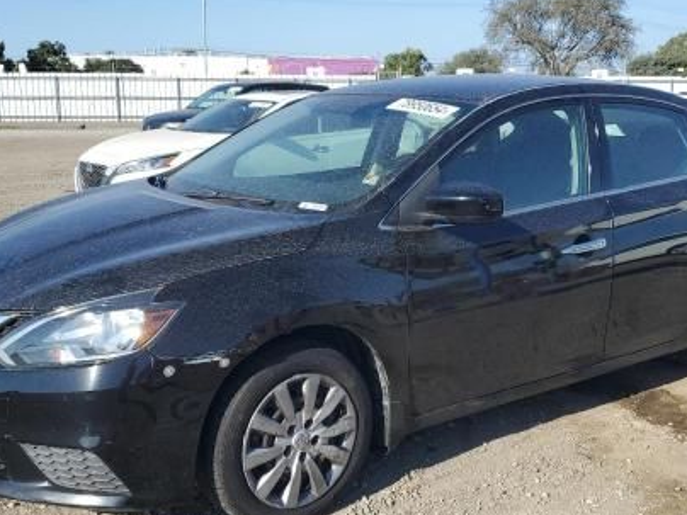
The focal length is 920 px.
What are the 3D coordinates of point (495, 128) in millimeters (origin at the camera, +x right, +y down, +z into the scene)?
(677, -573, 4146)

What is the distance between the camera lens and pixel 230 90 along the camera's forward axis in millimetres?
16274

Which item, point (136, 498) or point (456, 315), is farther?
point (456, 315)

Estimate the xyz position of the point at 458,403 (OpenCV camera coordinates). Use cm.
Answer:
(50, 63, 397)

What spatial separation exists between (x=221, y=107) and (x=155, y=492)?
8353mm

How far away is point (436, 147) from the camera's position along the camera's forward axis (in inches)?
155

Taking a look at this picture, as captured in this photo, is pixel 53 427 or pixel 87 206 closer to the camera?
pixel 53 427

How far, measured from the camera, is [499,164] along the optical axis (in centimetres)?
412

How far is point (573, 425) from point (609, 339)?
49 cm

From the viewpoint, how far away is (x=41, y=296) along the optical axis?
323cm

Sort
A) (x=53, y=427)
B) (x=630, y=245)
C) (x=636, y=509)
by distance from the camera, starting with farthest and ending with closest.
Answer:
1. (x=630, y=245)
2. (x=636, y=509)
3. (x=53, y=427)

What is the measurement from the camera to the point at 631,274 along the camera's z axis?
4.51 metres

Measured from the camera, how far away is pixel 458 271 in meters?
3.82

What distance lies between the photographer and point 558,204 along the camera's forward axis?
4243mm

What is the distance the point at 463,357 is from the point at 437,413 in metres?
0.26

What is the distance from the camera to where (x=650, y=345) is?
4.80 meters

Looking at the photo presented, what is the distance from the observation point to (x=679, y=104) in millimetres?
5095

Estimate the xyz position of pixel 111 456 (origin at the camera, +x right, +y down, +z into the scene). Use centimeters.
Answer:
(-79, 68, 313)

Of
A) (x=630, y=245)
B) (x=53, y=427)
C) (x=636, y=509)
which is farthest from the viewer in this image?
(x=630, y=245)

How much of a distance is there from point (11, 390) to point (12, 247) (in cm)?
79

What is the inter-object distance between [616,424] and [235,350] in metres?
2.34

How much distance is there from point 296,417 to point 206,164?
1.78m
